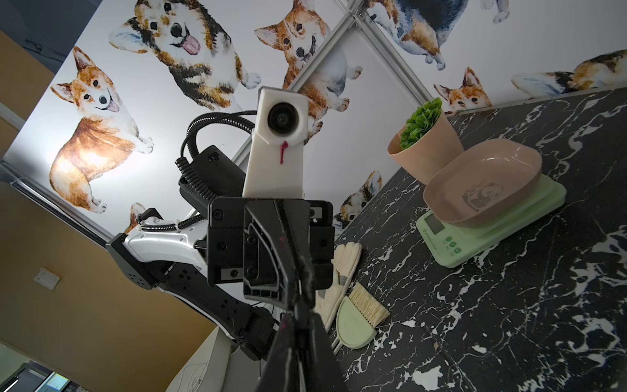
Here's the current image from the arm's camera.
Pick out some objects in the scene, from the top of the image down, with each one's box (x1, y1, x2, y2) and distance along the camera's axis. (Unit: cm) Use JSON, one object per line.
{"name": "potted green plant", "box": [388, 97, 464, 185], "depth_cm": 43.6}
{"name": "green kitchen scale", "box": [416, 175, 566, 268], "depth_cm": 36.1}
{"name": "white wall switch", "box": [33, 268, 60, 290], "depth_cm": 93.8}
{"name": "green brush", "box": [332, 282, 390, 354], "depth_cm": 44.2}

